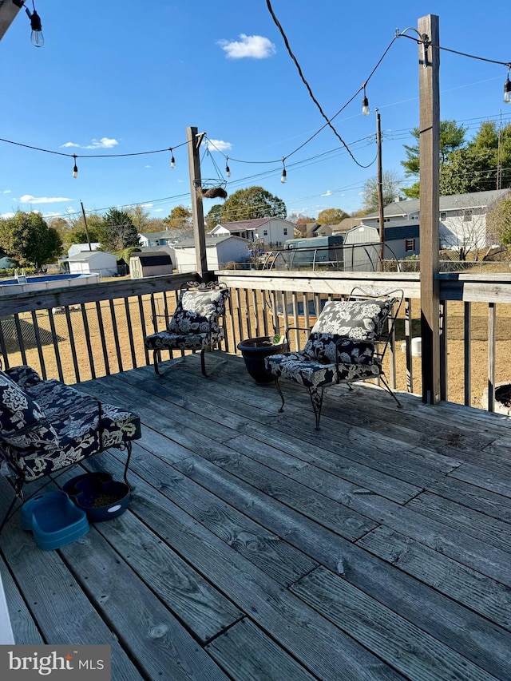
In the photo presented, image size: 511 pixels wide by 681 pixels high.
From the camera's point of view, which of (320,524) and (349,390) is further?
(349,390)

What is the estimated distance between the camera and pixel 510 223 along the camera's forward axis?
687 inches

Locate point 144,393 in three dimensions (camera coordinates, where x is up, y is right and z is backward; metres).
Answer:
(-0.43, -0.91, -3.76)

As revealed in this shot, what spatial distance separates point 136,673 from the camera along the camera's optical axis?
1.26 metres

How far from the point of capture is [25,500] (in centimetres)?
221

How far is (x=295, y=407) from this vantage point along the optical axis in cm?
319

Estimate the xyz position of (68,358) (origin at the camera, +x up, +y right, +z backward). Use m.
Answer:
(-0.52, -5.31, -13.00)

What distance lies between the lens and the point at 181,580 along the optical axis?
1.62 m

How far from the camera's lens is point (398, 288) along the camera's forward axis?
3.32 meters

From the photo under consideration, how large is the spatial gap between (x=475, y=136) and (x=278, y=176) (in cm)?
2828

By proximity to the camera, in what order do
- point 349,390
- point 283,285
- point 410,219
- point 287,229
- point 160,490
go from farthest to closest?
point 287,229
point 410,219
point 283,285
point 349,390
point 160,490

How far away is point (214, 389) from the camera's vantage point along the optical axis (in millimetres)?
3725

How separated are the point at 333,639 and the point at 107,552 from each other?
3.06ft

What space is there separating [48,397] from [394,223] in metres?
25.1

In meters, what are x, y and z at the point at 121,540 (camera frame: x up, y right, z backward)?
(-0.82, -0.54, -1.87)

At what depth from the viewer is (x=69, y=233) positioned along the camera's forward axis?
46625 millimetres

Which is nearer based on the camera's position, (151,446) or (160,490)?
(160,490)

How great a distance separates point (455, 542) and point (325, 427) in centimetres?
118

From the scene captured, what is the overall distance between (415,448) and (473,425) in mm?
482

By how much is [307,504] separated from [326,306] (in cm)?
178

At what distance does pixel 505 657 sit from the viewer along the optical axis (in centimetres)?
124

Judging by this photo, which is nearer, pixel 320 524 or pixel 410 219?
pixel 320 524

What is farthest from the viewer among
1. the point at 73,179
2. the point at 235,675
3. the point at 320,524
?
the point at 73,179
